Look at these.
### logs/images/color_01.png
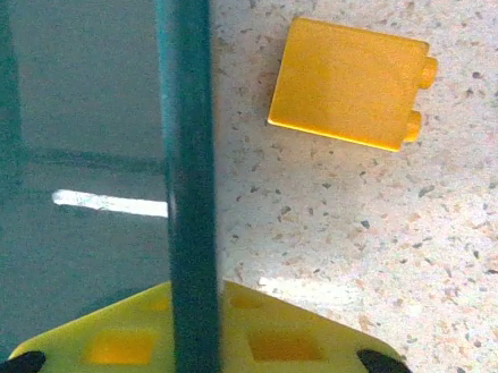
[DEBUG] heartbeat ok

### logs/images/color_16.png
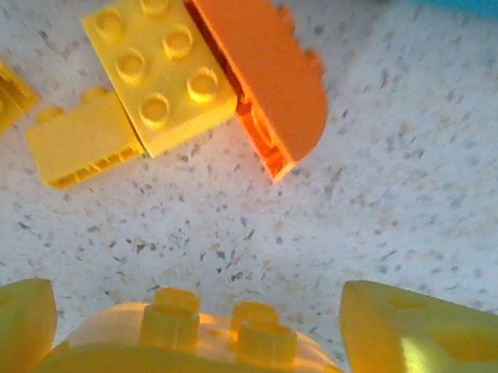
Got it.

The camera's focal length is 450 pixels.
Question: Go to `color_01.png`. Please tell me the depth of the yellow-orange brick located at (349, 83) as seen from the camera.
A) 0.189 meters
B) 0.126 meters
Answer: B

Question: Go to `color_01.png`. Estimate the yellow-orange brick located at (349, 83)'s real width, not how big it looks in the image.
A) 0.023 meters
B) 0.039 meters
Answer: B

